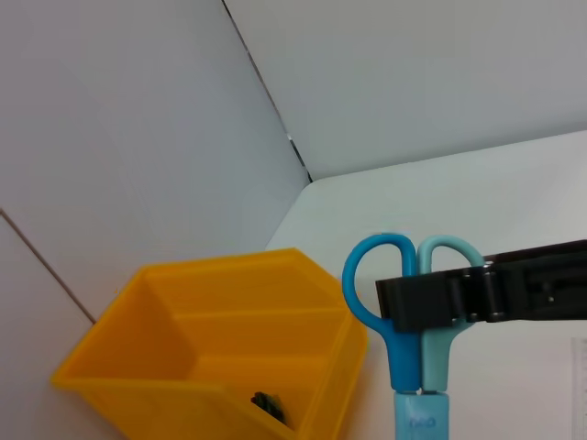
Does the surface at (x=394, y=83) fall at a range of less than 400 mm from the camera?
No
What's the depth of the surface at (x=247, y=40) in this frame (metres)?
0.729 m
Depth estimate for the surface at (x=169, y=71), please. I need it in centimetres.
61.7 cm
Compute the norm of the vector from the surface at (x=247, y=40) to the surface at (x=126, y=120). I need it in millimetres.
243 mm
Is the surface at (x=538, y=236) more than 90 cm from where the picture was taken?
No
